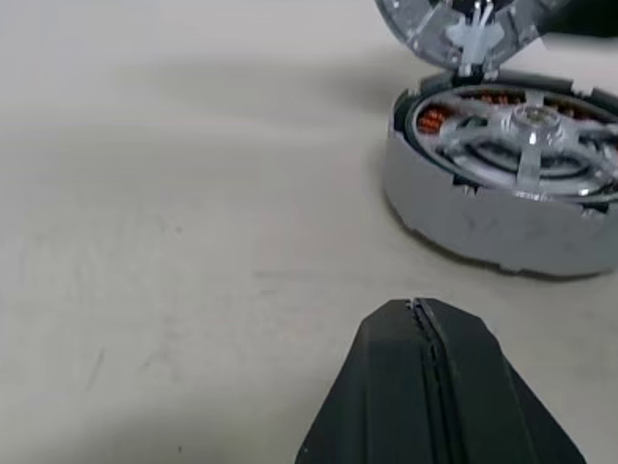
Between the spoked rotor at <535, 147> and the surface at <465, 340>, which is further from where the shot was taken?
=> The spoked rotor at <535, 147>
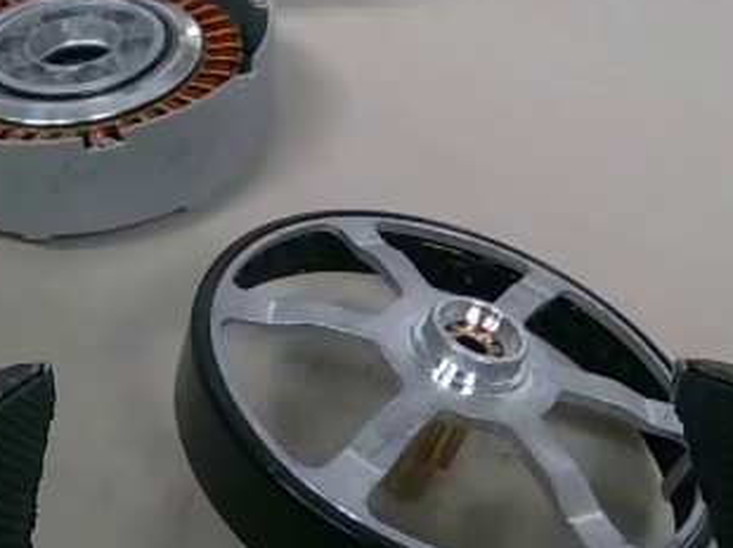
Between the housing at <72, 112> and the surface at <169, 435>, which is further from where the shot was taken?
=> The housing at <72, 112>
